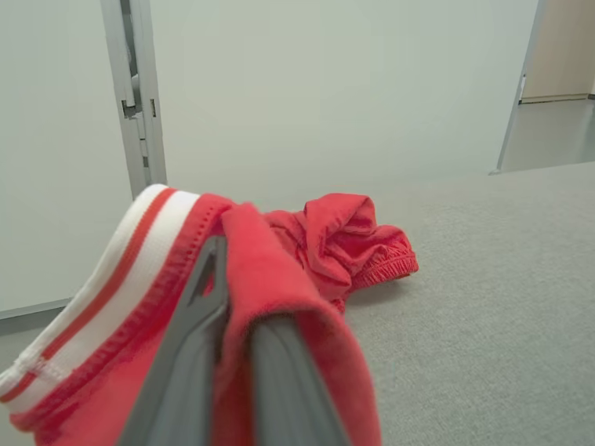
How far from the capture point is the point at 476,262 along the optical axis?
464 mm

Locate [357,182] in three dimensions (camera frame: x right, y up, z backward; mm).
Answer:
(143, 102, -1008)

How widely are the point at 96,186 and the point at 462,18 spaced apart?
35.47 inches

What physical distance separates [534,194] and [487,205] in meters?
0.095

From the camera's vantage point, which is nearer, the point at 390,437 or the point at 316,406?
the point at 316,406

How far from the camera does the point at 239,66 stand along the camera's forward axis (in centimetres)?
76.3

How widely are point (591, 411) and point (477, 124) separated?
36.18 inches

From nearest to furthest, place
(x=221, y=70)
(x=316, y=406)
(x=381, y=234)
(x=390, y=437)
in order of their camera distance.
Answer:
(x=316, y=406)
(x=390, y=437)
(x=381, y=234)
(x=221, y=70)

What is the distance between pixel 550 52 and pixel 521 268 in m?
3.088

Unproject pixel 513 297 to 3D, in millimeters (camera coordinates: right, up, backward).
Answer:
(202, -71, -411)

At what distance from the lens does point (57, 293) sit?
77.4cm

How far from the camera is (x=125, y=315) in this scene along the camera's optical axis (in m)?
0.111

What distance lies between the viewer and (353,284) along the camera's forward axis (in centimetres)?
36.7

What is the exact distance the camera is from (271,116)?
83.7 cm

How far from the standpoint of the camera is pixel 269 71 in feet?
2.610

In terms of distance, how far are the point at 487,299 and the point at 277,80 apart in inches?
23.32

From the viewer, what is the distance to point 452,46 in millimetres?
967

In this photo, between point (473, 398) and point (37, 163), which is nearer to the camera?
point (473, 398)

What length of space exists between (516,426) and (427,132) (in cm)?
84.9

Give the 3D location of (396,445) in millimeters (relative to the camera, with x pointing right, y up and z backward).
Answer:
(64, -148, -273)

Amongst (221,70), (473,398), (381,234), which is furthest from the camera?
(221,70)

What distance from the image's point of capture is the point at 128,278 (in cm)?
10.8

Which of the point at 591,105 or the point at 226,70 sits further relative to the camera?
the point at 591,105
